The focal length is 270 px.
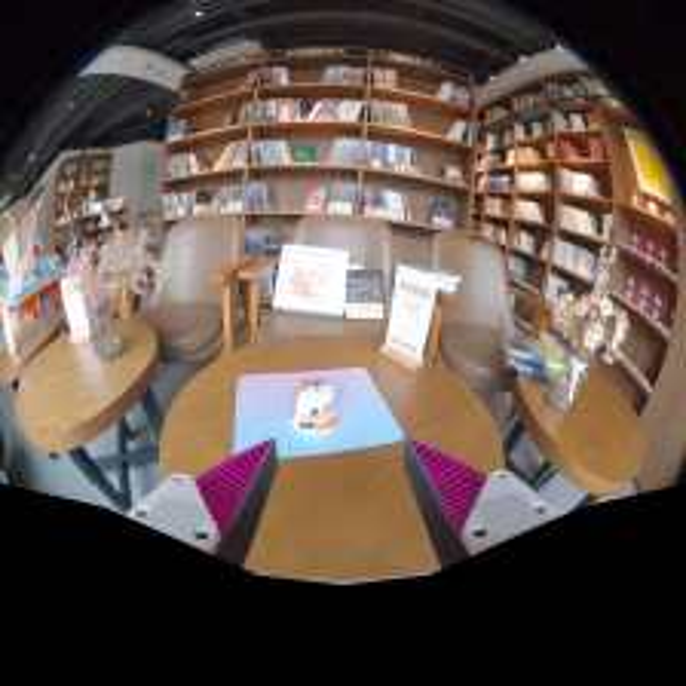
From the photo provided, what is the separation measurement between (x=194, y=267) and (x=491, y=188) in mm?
3445

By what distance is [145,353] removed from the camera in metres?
0.52

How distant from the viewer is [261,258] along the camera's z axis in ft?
3.62

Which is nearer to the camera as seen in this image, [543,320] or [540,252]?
[543,320]

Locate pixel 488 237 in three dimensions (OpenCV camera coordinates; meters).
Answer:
(1.862, -1.343, 2.887)

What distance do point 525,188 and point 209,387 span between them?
3.10 meters

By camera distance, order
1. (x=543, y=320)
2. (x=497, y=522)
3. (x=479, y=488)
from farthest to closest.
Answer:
(x=543, y=320) > (x=479, y=488) > (x=497, y=522)

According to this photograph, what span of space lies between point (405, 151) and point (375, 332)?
1470 millimetres

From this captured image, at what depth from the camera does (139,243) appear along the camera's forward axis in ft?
1.37

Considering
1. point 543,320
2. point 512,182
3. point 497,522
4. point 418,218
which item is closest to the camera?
point 497,522

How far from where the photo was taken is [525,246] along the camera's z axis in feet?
7.25

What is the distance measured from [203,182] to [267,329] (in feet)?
6.11

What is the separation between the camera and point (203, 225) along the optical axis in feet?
3.52

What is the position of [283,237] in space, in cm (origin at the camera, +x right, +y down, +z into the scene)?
(-51.0, -88.9, 212.2)

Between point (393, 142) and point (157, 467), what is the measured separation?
8.204 feet

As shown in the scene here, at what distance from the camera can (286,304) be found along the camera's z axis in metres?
1.06

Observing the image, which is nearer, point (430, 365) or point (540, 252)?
point (430, 365)

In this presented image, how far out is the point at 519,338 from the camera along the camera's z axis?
2.249ft

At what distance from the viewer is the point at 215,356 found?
94.7 cm

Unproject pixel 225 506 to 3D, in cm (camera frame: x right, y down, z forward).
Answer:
(-4.6, 6.4, 8.1)

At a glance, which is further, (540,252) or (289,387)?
(540,252)

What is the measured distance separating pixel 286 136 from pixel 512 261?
254.8 cm

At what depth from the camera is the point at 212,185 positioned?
180.9 cm
